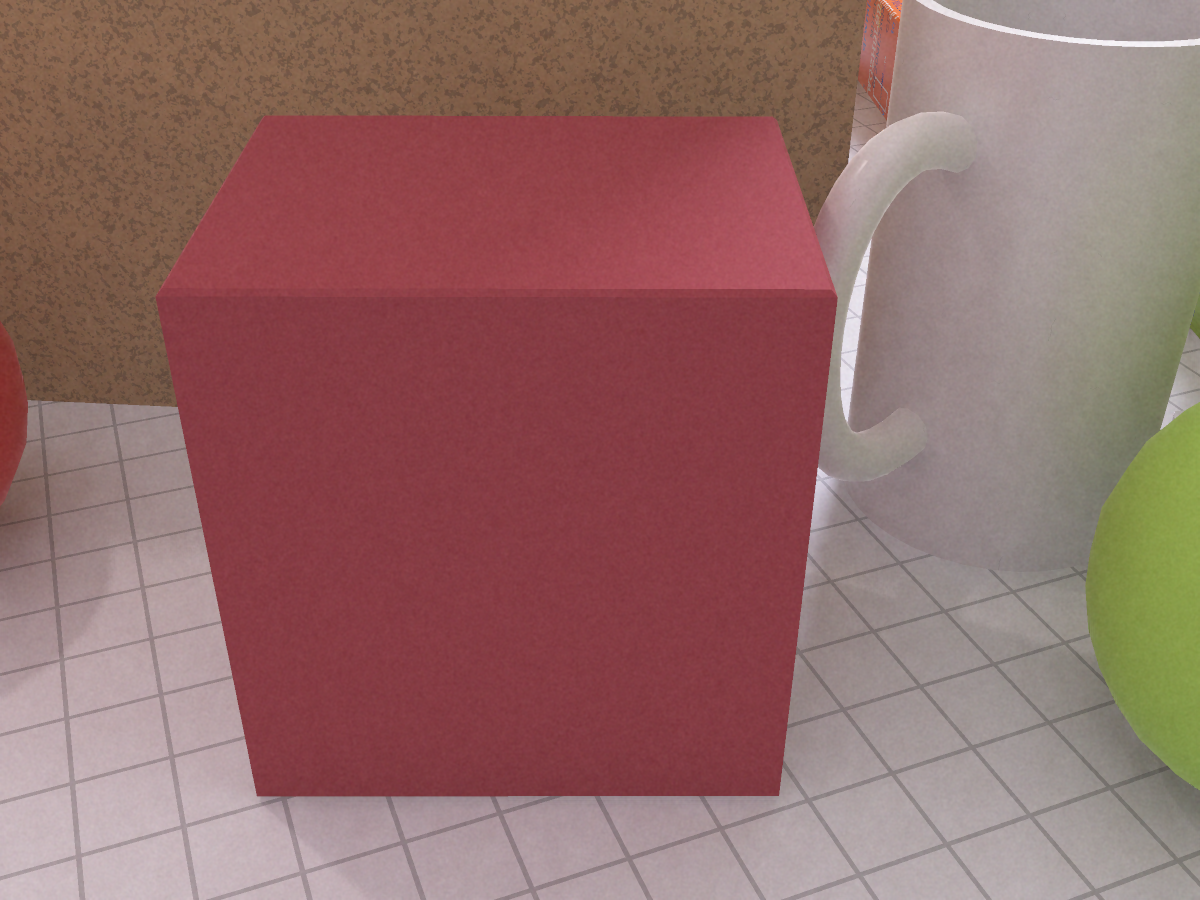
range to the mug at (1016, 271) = 9.5 inches.
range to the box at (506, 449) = 7.3 inches.
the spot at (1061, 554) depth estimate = 10.8 inches.
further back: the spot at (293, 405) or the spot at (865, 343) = The spot at (865, 343).
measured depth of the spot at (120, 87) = 11.2 inches.
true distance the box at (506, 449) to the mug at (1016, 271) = 4.3 inches.
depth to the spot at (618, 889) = 8.2 inches.
